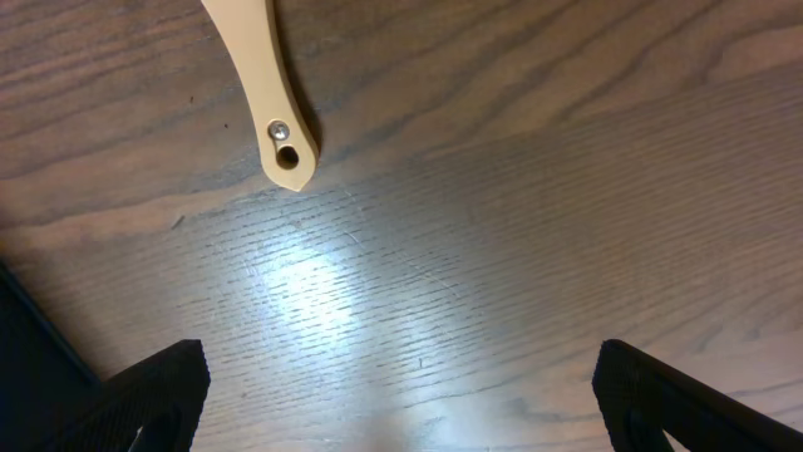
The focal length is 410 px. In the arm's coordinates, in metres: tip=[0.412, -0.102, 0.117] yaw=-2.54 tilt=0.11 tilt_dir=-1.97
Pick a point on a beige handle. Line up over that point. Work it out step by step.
Beige handle: at (244, 19)
Going straight down, the gripper lands at: (376, 202)
Offset right in the image: about -0.052 m
Offset up in the image: about 0.084 m
Image right, in the arm's axes = (cos(yaw), sin(yaw)) = (cos(-2.54), sin(-2.54)) = (-0.824, -0.566)
Image up, in the arm's axes = (-sin(yaw), cos(yaw)) = (0.566, -0.824)
Move = offset right * image right + offset up * image up = -0.052 * (-0.824, -0.566) + 0.084 * (0.566, -0.824) = (0.090, -0.040) m
Target = tip + move = (0.412, -0.102) + (0.090, -0.040) = (0.502, -0.142) m
Length of the move = sqrt(0.090^2 + (-0.040)^2) = 0.098 m
Lined up before the move (within 0.02 m)? 0.098 >= 0.02, so no
